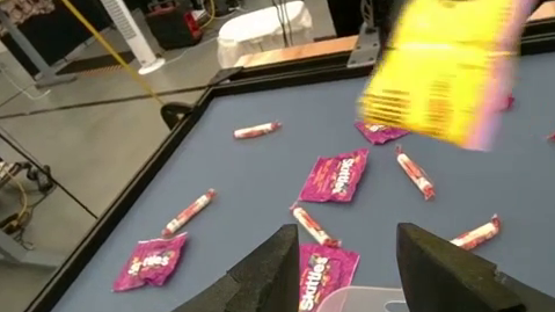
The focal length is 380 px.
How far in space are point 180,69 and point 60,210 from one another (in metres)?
1.855

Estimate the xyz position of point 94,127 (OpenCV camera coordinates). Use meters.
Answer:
(-1.557, -0.241, 3.374)

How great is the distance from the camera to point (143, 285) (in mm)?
437

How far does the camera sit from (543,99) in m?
0.441

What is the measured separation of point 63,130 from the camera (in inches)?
140.18

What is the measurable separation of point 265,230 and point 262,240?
0.048ft

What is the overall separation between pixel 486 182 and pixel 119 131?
3.094 metres

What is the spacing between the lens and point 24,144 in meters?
3.617

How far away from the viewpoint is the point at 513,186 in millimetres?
358

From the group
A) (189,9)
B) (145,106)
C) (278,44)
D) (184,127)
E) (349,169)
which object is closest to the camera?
(349,169)

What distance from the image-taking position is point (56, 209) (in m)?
2.468

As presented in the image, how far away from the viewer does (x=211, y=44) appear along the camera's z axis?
4.083 meters

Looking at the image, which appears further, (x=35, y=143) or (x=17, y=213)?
(x=35, y=143)

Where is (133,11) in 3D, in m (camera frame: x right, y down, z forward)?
(-1.562, -1.581, 4.362)

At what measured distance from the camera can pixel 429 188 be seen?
0.387 m

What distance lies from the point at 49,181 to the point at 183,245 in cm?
277.6

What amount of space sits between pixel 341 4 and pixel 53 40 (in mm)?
4525

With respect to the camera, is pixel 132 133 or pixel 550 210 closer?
pixel 550 210

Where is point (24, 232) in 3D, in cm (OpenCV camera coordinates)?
(-152.9, 46.9, 238.4)

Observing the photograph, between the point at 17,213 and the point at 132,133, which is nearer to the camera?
the point at 17,213

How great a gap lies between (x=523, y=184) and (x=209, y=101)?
576mm

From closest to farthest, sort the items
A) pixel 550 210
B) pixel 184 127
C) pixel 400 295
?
pixel 400 295
pixel 550 210
pixel 184 127

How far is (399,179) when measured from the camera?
0.423 meters
